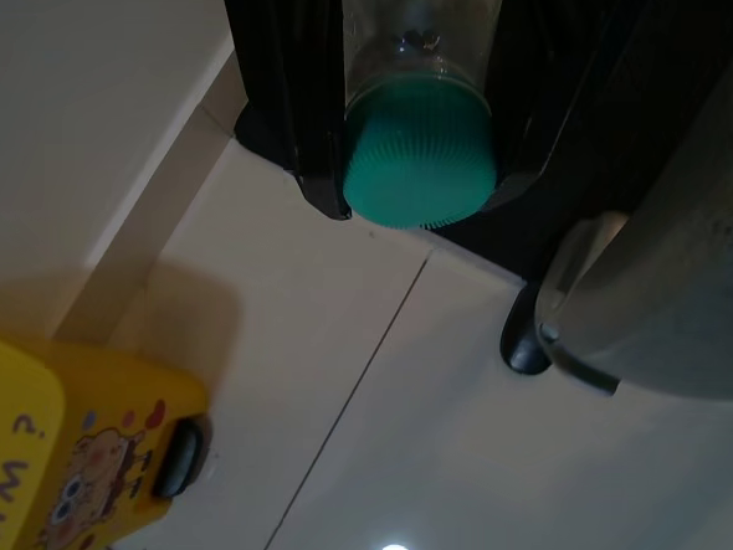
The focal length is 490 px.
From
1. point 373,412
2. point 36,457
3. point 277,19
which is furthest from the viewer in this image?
point 373,412

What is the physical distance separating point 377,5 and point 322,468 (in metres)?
0.59

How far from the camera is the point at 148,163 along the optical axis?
603 millimetres

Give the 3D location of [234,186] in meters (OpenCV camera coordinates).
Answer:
(-0.181, -0.120, 0.673)

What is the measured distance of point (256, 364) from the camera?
2.084 ft

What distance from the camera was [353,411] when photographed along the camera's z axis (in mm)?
605

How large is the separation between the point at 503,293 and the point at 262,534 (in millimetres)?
417

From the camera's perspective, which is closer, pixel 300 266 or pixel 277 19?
pixel 277 19

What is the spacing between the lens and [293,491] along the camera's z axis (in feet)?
1.98

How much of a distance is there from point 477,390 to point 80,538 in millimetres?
428

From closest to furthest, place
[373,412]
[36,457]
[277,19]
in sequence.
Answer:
[277,19]
[36,457]
[373,412]

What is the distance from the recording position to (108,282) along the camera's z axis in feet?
2.03

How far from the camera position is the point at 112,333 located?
650 millimetres

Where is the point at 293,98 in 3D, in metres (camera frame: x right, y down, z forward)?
(-0.010, -0.025, 0.070)

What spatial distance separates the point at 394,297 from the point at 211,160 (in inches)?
12.55

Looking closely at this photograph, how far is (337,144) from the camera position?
79 millimetres

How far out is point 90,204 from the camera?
572 mm

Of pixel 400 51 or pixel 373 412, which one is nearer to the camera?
pixel 400 51

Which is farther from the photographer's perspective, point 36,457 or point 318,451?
point 318,451

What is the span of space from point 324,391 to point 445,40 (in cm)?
56.7

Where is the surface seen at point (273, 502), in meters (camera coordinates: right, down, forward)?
(-0.115, 0.281, 0.606)

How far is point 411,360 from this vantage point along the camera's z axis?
602 millimetres

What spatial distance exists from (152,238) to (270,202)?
0.16 meters
